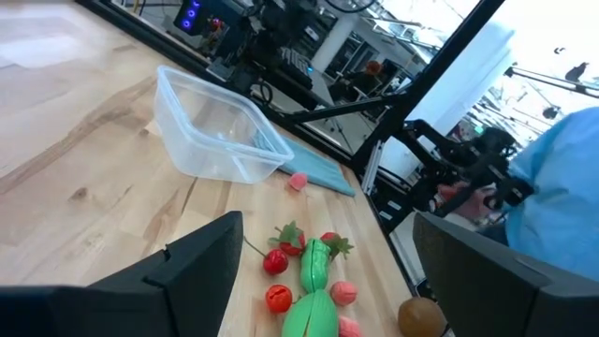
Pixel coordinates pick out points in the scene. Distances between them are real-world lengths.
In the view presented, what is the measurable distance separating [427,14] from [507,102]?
1.490 metres

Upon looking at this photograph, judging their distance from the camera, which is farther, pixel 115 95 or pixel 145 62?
pixel 145 62

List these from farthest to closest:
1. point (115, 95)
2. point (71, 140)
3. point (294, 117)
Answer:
point (294, 117)
point (115, 95)
point (71, 140)

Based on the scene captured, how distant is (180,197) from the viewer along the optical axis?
0.345 m

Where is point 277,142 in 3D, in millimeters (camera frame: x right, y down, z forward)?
(-39, -47, 476)

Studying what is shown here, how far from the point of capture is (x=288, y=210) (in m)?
0.469

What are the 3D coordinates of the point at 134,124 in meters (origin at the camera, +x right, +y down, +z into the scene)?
(-0.225, -0.065, 0.403)

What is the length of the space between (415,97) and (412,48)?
306.9 cm

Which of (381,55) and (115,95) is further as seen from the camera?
(381,55)

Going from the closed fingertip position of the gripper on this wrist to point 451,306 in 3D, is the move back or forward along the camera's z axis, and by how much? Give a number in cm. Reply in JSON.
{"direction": "back", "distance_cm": 2.5}

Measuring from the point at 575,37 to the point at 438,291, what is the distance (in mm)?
4409

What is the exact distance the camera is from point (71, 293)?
0.122 ft

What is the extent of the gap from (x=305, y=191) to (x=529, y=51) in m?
4.052

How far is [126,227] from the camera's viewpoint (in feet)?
0.900

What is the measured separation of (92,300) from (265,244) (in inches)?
13.66

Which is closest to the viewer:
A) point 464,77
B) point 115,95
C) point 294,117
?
point 115,95

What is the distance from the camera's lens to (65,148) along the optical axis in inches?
11.98

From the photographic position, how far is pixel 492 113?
3.786 m

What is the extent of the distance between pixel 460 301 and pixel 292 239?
318 mm

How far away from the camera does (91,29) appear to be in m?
0.539

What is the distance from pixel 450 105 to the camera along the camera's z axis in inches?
120.11

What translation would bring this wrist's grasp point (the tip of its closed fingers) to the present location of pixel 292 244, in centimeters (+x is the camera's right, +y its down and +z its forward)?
(-2.3, 7.2, 27.5)

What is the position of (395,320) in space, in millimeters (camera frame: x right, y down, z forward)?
(126, 200, 408)

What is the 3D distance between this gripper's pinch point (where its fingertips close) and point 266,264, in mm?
249

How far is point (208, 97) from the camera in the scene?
1.572 feet

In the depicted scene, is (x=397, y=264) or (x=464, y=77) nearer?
(x=397, y=264)

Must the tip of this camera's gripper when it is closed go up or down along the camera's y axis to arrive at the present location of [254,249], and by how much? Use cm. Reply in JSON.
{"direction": "down", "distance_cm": 7.1}
